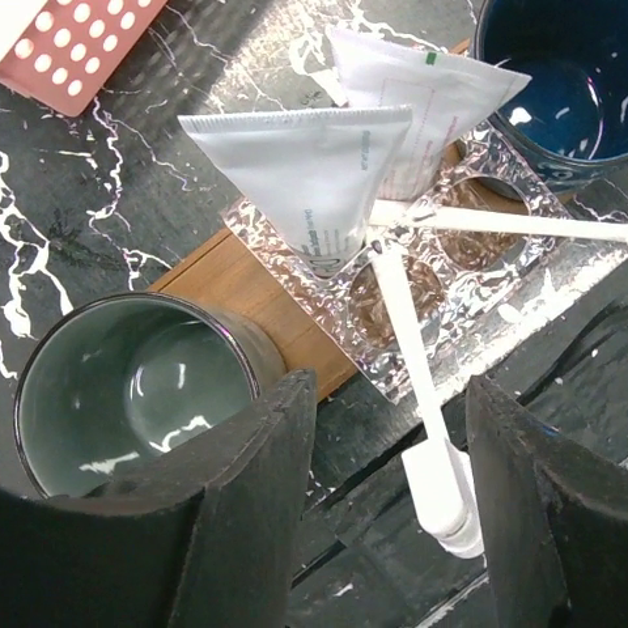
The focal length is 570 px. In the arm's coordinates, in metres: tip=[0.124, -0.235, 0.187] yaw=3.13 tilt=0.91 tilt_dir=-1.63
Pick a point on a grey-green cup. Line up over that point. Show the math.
Grey-green cup: pixel (147, 366)
Going straight down, the gripper lands at: (380, 371)
Gap right in the picture ~ -0.112 m
Gap up in the picture ~ -0.002 m
Picture right, in the arm's axes = (cos(yaw), sin(yaw)) = (cos(3.13), sin(3.13)) = (-1.000, 0.012)
Picture up, in the arm's axes = (-sin(yaw), cos(yaw)) = (-0.012, -1.000)
Move = gap right * picture right + gap up * picture up = -0.112 * (-1.000, 0.012) + (-0.002) * (-0.012, -1.000) = (0.112, 0.001) m
New position = tip + move = (0.124, -0.235) + (0.112, 0.001) = (0.236, -0.234) m
Distance to move = sqrt(0.112**2 + 0.001**2) = 0.112 m
Lined up already (within 0.02 m)? 0.112 >= 0.02, so no
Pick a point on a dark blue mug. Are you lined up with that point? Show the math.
Dark blue mug: pixel (605, 104)
Going straight down, the gripper lands at: (380, 371)
Gap right in the picture ~ 0.116 m
Gap up in the picture ~ 0.130 m
Picture right, in the arm's axes = (cos(yaw), sin(yaw)) = (cos(3.13), sin(3.13)) = (-1.000, 0.012)
Picture up, in the arm's axes = (-sin(yaw), cos(yaw)) = (-0.012, -1.000)
Move = gap right * picture right + gap up * picture up = 0.116 * (-1.000, 0.012) + 0.130 * (-0.012, -1.000) = (-0.118, -0.129) m
New position = tip + move = (0.124, -0.235) + (-0.118, -0.129) = (0.006, -0.364) m
Distance to move = sqrt((-0.118)**2 + (-0.129)**2) = 0.175 m
Lined up (within 0.02 m)? 0.175 >= 0.02, so no
